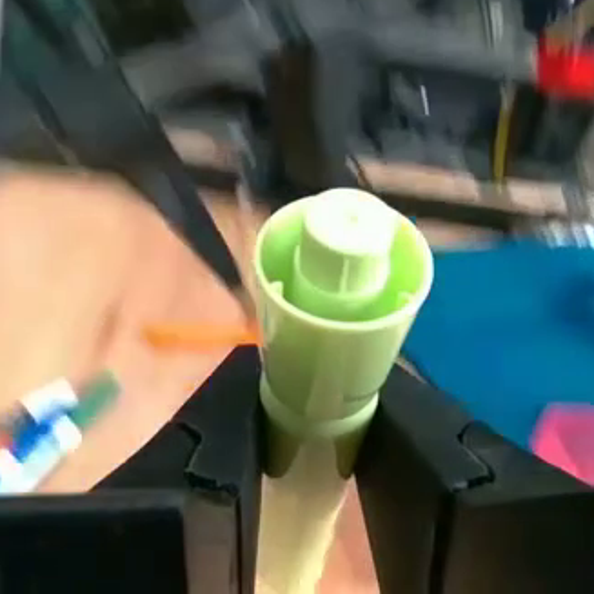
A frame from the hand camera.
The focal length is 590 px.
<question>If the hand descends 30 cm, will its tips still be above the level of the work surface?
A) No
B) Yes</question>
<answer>A</answer>
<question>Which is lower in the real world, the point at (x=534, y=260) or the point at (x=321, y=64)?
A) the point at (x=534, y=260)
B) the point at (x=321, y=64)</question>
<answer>A</answer>
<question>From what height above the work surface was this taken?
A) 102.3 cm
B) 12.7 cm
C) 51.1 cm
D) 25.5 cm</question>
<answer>D</answer>
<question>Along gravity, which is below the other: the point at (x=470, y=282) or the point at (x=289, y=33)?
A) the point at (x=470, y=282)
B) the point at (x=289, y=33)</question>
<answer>A</answer>
